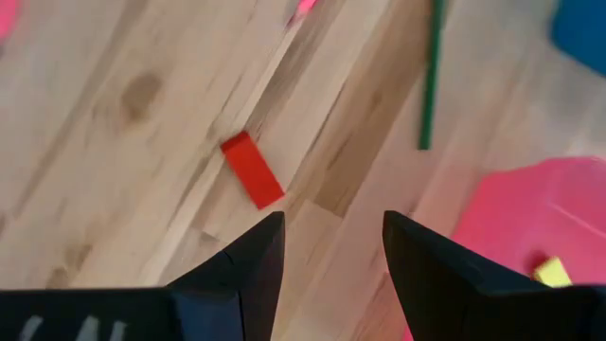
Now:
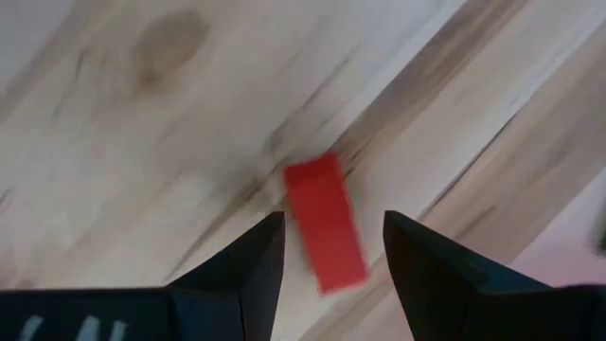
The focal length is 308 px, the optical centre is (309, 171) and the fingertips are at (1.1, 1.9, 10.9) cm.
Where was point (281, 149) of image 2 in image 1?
[216, 135]
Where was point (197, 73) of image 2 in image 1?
[159, 105]
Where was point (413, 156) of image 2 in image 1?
[292, 121]
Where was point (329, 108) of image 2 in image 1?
[237, 107]
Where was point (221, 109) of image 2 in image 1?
[177, 122]
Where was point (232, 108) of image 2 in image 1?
[183, 120]
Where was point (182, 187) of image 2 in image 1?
[164, 171]
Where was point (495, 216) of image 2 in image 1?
[353, 140]
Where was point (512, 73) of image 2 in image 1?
[336, 61]
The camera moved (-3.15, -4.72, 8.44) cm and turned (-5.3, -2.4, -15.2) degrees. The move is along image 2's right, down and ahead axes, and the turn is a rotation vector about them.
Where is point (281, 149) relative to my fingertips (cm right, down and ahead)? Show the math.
Same point in image 1: (216, 135)
Lens distortion: small
Corrected for the turn = (216, 135) rotated by (5.3, 2.4, 15.2) degrees = (245, 85)
Shift in y = 85 - 149 = -64 px
Pixels from centre = 85 - 171 = -86 px
Depth = (focal length * move down - pixels from centre * move ahead) / shift = (308 * (-4.72) - (-86) * 8.44) / (-64) = (-1453.76 - (-725.84)) / (-64) = -727.92 / (-64) = 11.4 cm
Right of the camera = (x - centre x) * depth / focal length = (281 - 309) * 11.4 / 308 = -1.0 cm
Down from the camera = (y - centre y) * depth / focal length = (149 - 171) * 11.4 / 308 = -0.8 cm
From the fingertips = (right, down, depth) - fingertips = (-1.0, -0.8, 11.4) - (1.1, 1.9, 10.9) = (-2.1, -2.7, 0.5) cm
Between the fingers? no
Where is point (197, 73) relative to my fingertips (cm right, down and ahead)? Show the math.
Same point in image 1: (159, 105)
Lens distortion: small
Corrected for the turn = (159, 105) rotated by (5.3, 2.4, 15.2) degrees = (197, 40)
Shift in y = 40 - 73 = -33 px
Pixels from centre = 40 - 171 = -131 px
Depth = (focal length * move down - pixels from centre * move ahead) / shift = (308 * (-4.72) - (-131) * 8.44) / (-33) = (-1453.76 - (-1105.64)) / (-33) = -348.12 / (-33) = 10.5 cm
Right of the camera = (x - centre x) * depth / focal length = (197 - 309) * 10.5 / 308 = -3.8 cm
Down from the camera = (y - centre y) * depth / focal length = (73 - 171) * 10.5 / 308 = -3.3 cm
From the fingertips = (right, down, depth) - fingertips = (-3.8, -3.3, 10.5) - (1.1, 1.9, 10.9) = (-4.9, -5.2, -0.4) cm
Between the fingers? no
